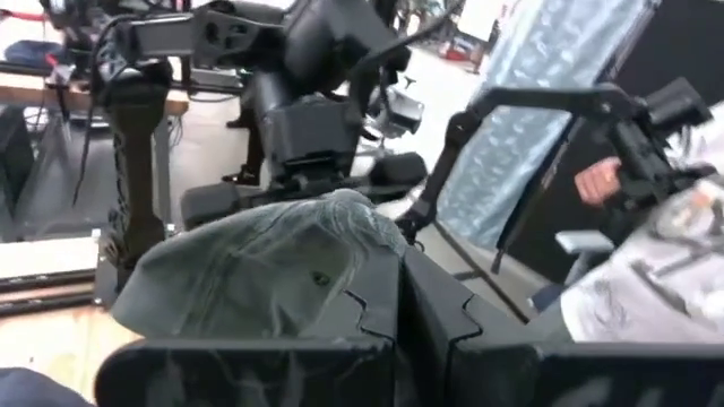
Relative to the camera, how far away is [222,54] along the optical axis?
0.306m

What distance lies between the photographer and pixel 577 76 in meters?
2.036

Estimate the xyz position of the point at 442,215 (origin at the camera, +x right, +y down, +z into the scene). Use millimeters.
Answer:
(634, 69, 2974)

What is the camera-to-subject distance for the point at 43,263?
673 millimetres

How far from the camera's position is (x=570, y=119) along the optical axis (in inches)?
84.59

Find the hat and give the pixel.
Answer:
(272, 271)

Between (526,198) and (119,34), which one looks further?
(526,198)

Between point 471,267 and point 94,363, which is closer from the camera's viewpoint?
point 94,363

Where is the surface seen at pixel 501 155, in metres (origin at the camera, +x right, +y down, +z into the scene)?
(0.930, -0.349, 2.479)

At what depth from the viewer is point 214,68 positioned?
12.77 inches

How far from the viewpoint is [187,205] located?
0.826ft

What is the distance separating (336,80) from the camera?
0.282 m

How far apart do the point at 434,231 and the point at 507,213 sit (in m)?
0.557

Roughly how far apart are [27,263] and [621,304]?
4.105 ft

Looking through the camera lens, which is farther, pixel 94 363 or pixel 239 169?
pixel 239 169

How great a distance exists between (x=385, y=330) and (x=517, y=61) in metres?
2.542

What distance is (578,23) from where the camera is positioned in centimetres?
197.4

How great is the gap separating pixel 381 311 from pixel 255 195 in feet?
0.728
